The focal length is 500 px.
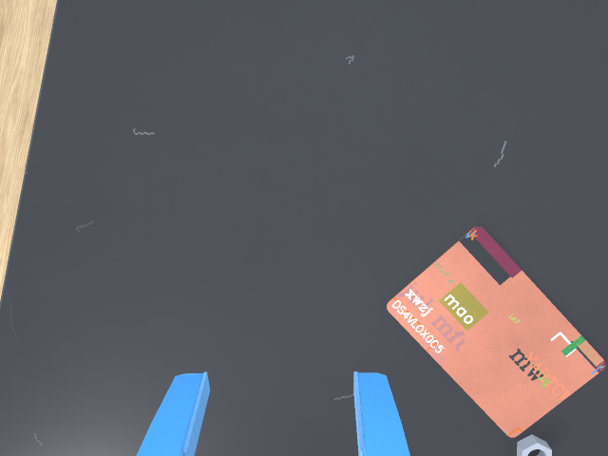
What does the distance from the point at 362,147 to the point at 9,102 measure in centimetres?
105.2

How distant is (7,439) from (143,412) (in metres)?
0.071

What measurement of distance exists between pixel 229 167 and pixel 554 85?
0.449 ft

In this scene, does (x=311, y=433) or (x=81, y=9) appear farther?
(x=311, y=433)

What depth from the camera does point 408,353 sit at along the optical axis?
0.736ft

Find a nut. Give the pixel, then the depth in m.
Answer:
(533,445), 0.220 m

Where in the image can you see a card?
(495, 332)

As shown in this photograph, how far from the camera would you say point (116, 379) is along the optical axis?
9.28 inches

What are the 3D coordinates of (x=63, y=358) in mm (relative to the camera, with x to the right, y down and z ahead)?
(-112, 61, 236)

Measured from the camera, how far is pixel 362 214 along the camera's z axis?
0.215 meters

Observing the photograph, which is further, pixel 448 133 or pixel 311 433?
pixel 311 433

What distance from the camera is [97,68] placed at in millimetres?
212

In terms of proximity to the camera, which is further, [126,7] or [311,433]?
[311,433]

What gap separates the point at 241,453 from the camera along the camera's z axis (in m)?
0.238

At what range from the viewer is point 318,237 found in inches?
8.58

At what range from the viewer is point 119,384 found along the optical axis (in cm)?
23.6

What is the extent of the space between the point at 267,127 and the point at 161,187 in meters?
0.053

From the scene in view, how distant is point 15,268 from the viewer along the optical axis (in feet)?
0.753

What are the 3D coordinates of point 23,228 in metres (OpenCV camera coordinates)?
(-0.126, 0.000, 0.226)
